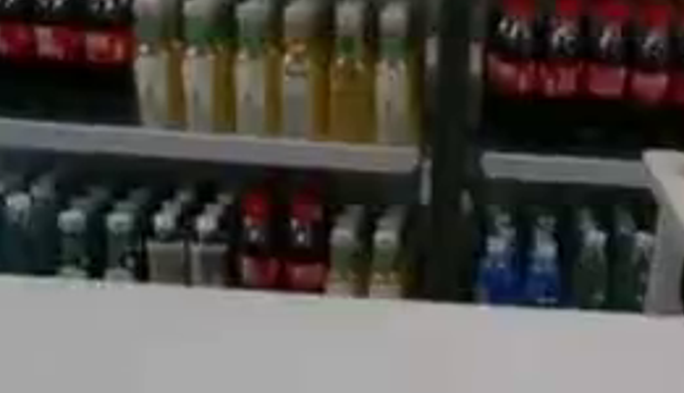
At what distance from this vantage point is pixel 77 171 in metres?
1.711

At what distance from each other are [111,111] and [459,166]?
561 millimetres

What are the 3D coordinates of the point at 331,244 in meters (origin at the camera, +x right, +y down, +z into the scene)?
(-0.012, 0.083, 1.493)

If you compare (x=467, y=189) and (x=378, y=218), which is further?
(x=378, y=218)

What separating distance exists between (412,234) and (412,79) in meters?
0.273

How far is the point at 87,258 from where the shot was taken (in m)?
1.545

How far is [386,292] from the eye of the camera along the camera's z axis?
1469 mm

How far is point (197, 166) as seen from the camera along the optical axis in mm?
1684

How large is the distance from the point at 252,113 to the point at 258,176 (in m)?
0.227

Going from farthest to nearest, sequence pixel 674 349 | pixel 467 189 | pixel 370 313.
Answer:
pixel 467 189
pixel 370 313
pixel 674 349

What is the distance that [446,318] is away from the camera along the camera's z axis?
63.7cm

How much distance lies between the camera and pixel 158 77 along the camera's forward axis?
1.449 m

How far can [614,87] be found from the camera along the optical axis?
1.355 m

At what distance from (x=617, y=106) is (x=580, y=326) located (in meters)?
0.829

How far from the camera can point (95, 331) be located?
61.5cm

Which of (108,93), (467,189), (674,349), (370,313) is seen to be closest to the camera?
(674,349)

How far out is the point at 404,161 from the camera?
1406mm

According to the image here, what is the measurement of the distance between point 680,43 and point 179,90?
2.566 ft

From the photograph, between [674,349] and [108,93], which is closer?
[674,349]

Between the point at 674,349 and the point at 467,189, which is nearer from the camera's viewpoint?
the point at 674,349

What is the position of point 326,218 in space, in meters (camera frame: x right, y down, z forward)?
(-0.021, 0.040, 1.520)

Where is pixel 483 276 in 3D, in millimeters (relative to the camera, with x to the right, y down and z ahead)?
(233, 130, 1416)

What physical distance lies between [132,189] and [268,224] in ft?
1.038
